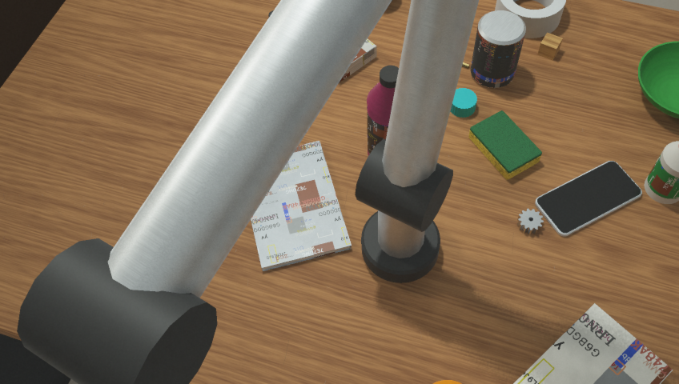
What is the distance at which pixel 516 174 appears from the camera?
1.091 meters

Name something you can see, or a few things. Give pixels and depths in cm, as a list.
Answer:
- phone (588, 198): 105.7 cm
- gear (529, 222): 103.2 cm

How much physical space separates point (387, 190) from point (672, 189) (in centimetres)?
45.2

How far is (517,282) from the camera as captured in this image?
39.39 inches

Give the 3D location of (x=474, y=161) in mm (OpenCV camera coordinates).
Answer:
(210, -48, 1110)

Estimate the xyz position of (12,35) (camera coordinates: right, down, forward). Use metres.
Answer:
(-0.562, -0.269, 1.225)

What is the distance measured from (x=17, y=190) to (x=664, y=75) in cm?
105.9

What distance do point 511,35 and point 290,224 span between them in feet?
1.462

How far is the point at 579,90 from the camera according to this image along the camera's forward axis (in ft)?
3.855

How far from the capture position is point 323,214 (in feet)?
3.468

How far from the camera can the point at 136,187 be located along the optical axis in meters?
1.110

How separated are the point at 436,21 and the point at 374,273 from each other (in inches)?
17.05

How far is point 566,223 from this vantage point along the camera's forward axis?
1.036 meters

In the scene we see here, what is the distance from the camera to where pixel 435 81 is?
732 mm

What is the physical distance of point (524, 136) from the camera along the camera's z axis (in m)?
1.099

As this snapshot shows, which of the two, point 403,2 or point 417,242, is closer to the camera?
point 417,242

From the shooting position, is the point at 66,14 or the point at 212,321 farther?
the point at 66,14

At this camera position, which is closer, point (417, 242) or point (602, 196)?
point (417, 242)
